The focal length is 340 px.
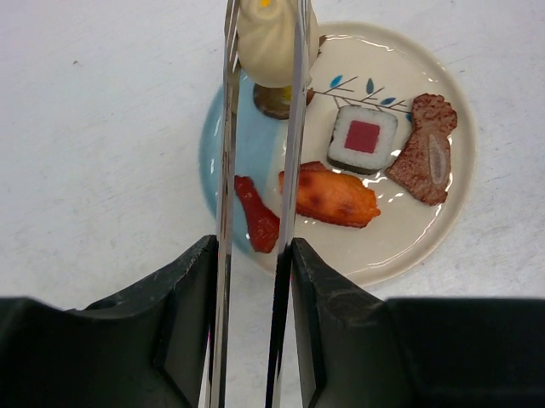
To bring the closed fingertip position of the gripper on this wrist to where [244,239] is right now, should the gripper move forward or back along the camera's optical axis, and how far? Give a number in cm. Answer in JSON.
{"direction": "forward", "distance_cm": 11.8}

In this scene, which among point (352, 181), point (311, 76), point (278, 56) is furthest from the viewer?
point (311, 76)

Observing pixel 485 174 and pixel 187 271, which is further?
pixel 485 174

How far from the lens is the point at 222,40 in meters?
0.293

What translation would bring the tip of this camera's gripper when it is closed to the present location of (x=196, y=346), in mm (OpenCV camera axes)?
(-16, 26, -47)

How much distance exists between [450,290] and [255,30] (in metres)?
0.221

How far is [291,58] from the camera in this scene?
14.9cm

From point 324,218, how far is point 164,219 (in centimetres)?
14.0

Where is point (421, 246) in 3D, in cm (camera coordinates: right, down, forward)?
(11.3, 2.9, 24.1)

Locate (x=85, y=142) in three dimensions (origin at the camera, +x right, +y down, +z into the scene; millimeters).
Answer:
(-170, -61, 312)

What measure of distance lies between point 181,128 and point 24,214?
0.179 metres

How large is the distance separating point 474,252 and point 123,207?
0.950 ft

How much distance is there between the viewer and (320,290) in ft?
0.280

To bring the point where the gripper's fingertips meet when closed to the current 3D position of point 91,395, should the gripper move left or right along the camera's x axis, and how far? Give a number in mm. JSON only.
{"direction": "left", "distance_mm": 21}

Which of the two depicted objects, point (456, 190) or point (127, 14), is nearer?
point (456, 190)

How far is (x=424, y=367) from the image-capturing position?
0.030 metres

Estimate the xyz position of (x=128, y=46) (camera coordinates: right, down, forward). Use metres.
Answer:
(-0.129, -0.151, 0.311)

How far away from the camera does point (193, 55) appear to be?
29.7cm

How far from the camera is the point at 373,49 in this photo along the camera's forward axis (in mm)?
260

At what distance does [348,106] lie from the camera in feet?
0.773

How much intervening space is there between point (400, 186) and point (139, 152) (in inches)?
8.81

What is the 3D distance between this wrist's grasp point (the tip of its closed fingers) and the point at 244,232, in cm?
11.9

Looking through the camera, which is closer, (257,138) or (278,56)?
(278,56)

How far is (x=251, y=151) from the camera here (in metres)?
0.273

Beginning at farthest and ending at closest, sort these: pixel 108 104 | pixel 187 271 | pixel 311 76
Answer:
pixel 108 104
pixel 311 76
pixel 187 271

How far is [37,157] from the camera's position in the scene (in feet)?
1.056

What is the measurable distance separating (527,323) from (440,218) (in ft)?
0.762
